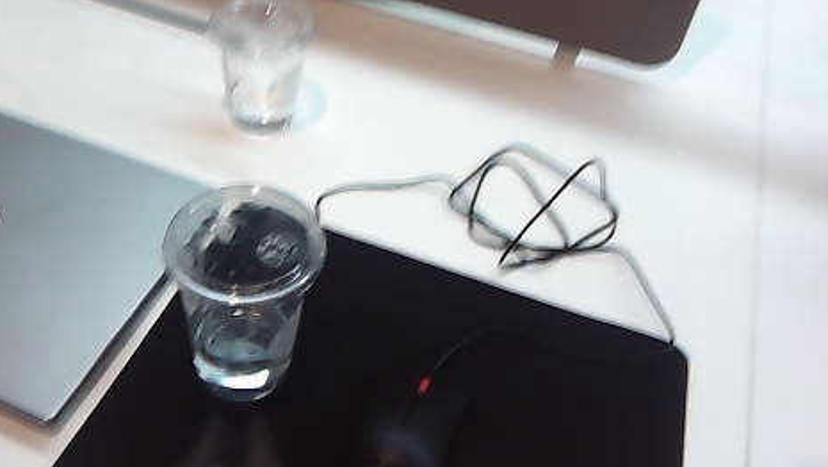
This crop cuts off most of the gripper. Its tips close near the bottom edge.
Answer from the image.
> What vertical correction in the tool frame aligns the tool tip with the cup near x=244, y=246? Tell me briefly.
Shift 22.6 centimeters down.
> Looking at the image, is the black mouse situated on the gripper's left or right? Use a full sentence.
Aligning the TCP with the black mouse requires a shift to the right.
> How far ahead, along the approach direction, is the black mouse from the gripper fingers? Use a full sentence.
The gripper's remaining advance to be level with the black mouse is 25.4 centimeters.
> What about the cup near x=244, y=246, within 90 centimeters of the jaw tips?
yes
